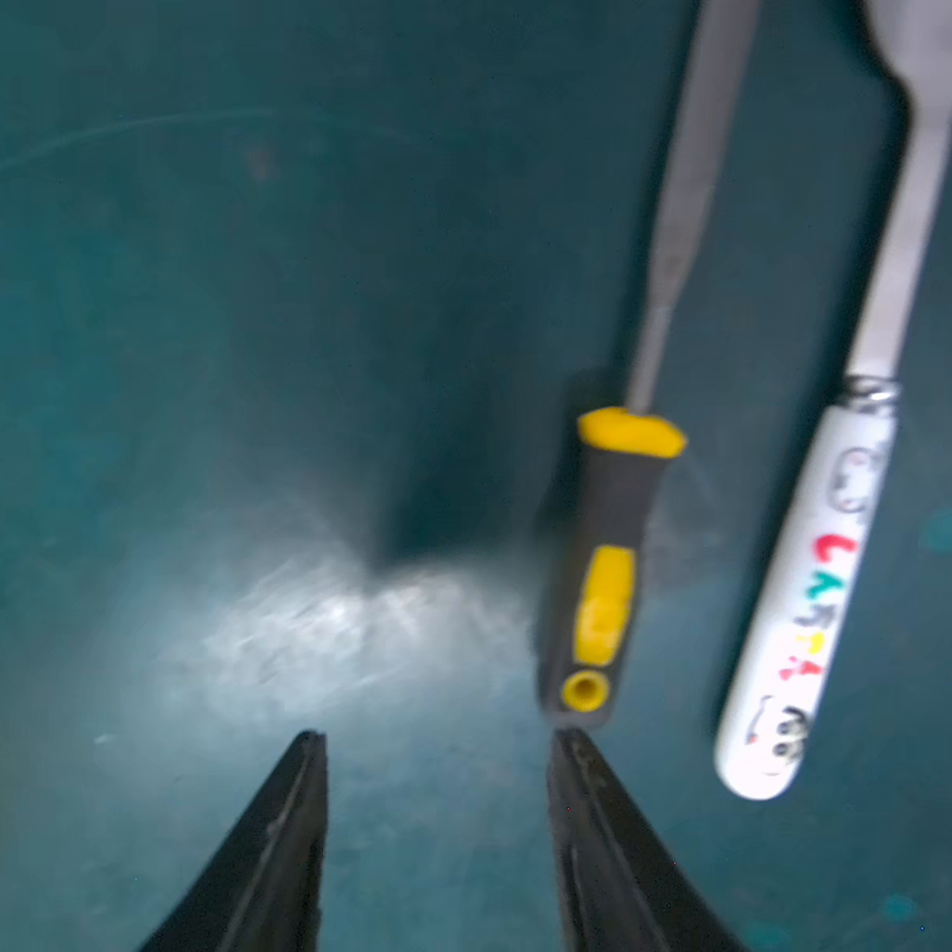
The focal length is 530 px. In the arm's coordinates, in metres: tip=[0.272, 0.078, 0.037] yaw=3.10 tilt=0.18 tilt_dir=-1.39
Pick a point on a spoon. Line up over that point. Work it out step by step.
Spoon: at (942, 41)
Where the gripper would land: (420, 664)
Offset right in the picture: about 0.085 m
Offset up in the picture: about 0.115 m
Picture right, in the arm's axes = (cos(yaw), sin(yaw)) = (cos(3.10), sin(3.10)) = (-0.999, 0.042)
Picture up, in the arm's axes = (-sin(yaw), cos(yaw)) = (-0.042, -0.999)
Move = offset right * picture right + offset up * picture up = 0.085 * (-0.999, 0.042) + 0.115 * (-0.042, -0.999) = (-0.090, -0.111) m
Goal = tip + move = (0.272, 0.078) + (-0.090, -0.111) = (0.182, -0.033) m
Distance to move = sqrt((-0.090)^2 + (-0.111)^2) = 0.143 m
Lined up already (within 0.02 m)? 0.143 >= 0.02, so no
